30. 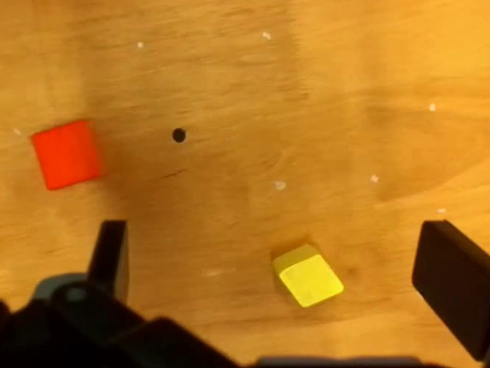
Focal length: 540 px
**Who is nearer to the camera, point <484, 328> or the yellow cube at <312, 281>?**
Point <484, 328>

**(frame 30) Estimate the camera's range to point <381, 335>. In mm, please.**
About 382 millimetres

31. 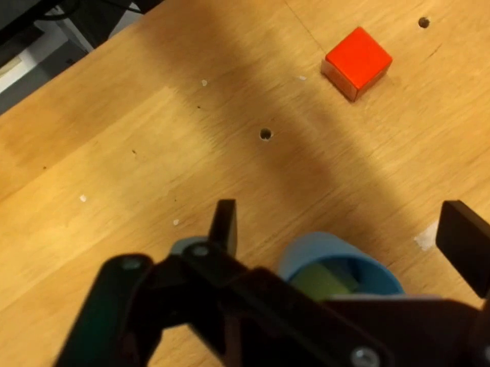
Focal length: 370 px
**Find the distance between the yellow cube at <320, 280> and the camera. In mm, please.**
About 268 millimetres

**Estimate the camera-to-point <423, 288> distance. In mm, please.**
About 278 millimetres

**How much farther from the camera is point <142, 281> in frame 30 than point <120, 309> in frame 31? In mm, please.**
276 millimetres

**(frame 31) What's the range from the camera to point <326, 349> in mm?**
About 68 millimetres

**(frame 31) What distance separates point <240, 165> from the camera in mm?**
About 314 millimetres

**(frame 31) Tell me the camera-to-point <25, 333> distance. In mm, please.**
About 324 millimetres

